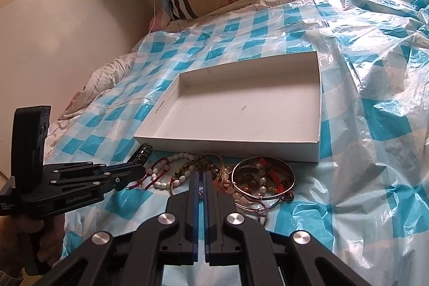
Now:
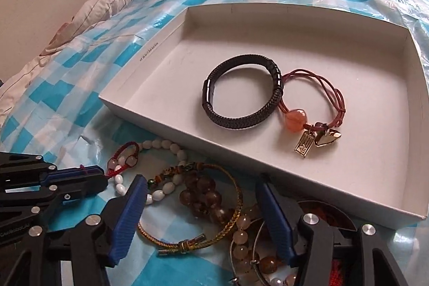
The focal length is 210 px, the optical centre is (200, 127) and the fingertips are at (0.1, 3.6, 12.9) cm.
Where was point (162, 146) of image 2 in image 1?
[179, 157]
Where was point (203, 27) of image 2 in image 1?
[192, 86]
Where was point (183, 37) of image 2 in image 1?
[179, 95]
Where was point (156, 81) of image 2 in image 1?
[167, 124]
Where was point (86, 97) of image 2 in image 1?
[117, 143]
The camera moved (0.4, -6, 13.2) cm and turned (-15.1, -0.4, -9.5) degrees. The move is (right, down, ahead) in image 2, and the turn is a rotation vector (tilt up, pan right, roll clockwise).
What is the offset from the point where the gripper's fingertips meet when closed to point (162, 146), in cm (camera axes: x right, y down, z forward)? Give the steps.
Same point in image 1: (179, 157)
Lens distortion: small
With the camera's turn undone = (179, 157) rotated by (15.1, 0.4, 9.5) degrees = (180, 98)
Parallax in y = 98 - 146 = -48 px
Pixels from centre = 98 - 127 = -29 px
Depth = (focal length * move down - pixels from centre * move ahead) / parallax = (210 * (-6) - (-29) * 13.2) / (-48) = (-1260 - (-382.8)) / (-48) = -877.2 / (-48) = 18.3 cm
Right of the camera = (x - centre x) * depth / focal length = (162 - 200) * 18.3 / 210 = -3.3 cm
Down from the camera = (y - centre y) * depth / focal length = (146 - 127) * 18.3 / 210 = 1.7 cm
Offset = (right, down, depth) - fingertips = (-3.3, 1.7, 18.3) - (0.1, 3.6, 12.9) = (-3.4, -1.9, 5.4) cm
Between the fingers? no
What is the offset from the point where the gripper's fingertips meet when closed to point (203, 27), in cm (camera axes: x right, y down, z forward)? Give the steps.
Same point in image 1: (192, 86)
Lens distortion: small
With the camera's turn undone = (192, 86) rotated by (15.1, 0.4, 9.5) degrees = (205, 23)
Parallax in y = 23 - 27 = -4 px, too small to triangulate
Depth by eye ≈ 27.2 cm
Right of the camera ≈ 0.4 cm
Down from the camera ≈ -13.9 cm
Offset = (right, down, depth) - fingertips = (0.4, -13.9, 27.2) - (0.1, 3.6, 12.9) = (0.3, -17.5, 14.3) cm
Between the fingers? no
